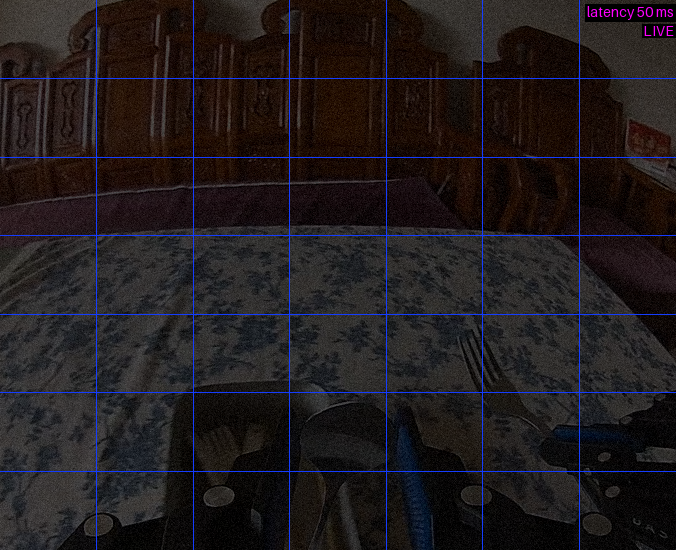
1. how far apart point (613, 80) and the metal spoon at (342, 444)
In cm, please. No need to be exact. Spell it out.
One hundred eighty-four centimetres
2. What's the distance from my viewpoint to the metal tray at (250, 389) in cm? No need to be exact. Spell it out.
Thirty-one centimetres
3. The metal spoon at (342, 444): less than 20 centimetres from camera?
Yes
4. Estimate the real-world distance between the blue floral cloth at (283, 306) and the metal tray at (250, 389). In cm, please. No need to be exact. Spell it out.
Nineteen centimetres
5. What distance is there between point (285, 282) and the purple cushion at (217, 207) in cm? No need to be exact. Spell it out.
Fifty-nine centimetres
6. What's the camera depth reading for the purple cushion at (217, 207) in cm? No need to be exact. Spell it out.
One hundred four centimetres
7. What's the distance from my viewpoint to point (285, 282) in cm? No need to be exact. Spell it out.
Fifty-four centimetres
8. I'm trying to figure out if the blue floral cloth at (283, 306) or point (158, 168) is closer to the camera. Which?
The blue floral cloth at (283, 306)
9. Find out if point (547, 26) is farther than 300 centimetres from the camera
No
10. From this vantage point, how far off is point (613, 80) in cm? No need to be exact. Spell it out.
One hundred twenty-six centimetres
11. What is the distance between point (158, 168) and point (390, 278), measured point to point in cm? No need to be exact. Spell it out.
One hundred centimetres
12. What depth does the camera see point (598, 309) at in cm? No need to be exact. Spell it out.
Fifty-four centimetres
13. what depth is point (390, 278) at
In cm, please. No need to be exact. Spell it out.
Fifty-six centimetres
